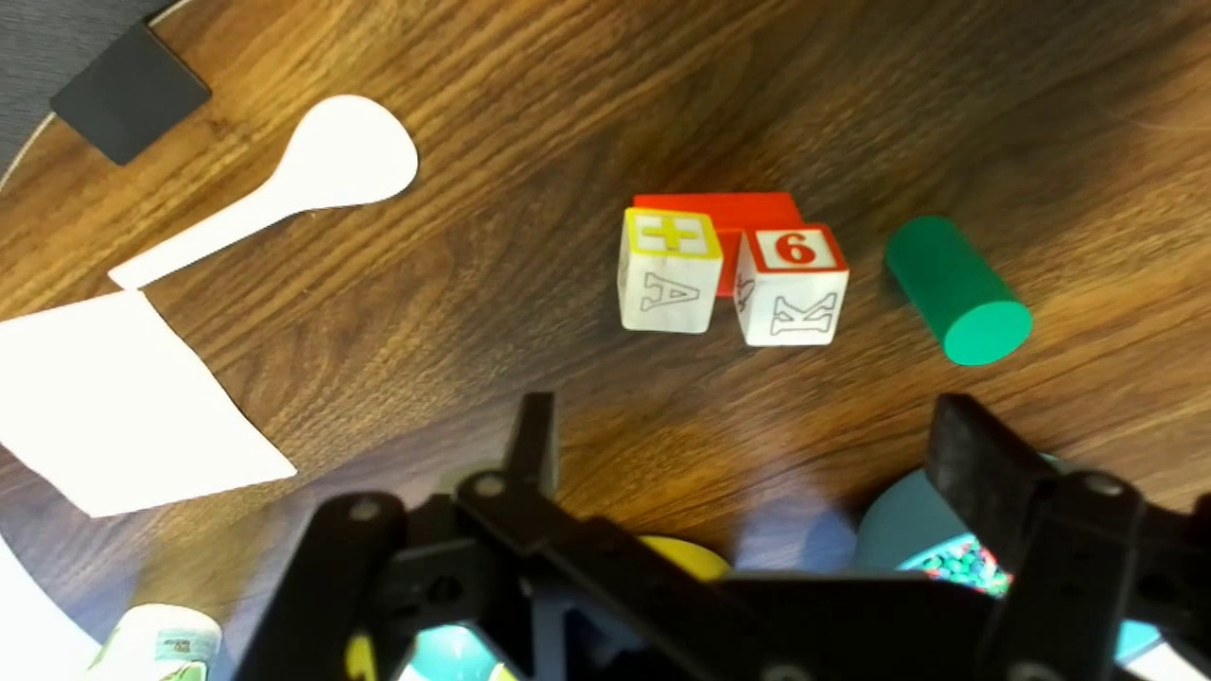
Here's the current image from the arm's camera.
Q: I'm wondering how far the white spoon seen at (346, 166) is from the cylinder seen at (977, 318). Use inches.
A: around 8.7 inches
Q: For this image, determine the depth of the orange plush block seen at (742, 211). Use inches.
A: around 9.9 inches
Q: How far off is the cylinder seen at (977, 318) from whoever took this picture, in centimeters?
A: around 23.1 centimeters
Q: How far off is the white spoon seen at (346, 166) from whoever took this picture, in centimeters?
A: around 24.4 centimeters
